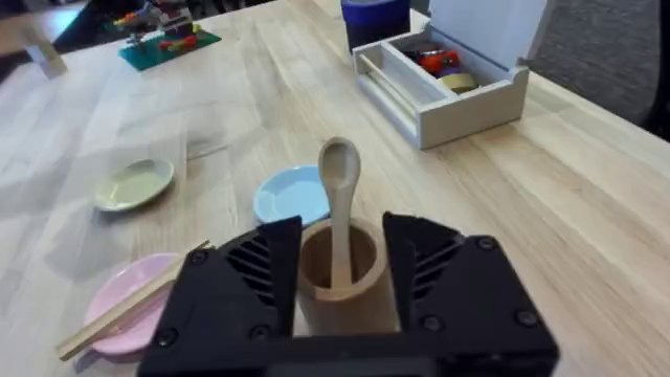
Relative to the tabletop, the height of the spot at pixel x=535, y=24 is 3.5 inches.
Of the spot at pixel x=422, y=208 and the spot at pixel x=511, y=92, the spot at pixel x=511, y=92 is higher.
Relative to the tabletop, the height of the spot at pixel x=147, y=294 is 0.7 inches.
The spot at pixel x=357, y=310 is 1.8 inches above the tabletop.
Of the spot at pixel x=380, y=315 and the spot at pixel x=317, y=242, the spot at pixel x=380, y=315 is lower.
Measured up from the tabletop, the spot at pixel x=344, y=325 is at 1.5 inches.
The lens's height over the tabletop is 8.7 inches.
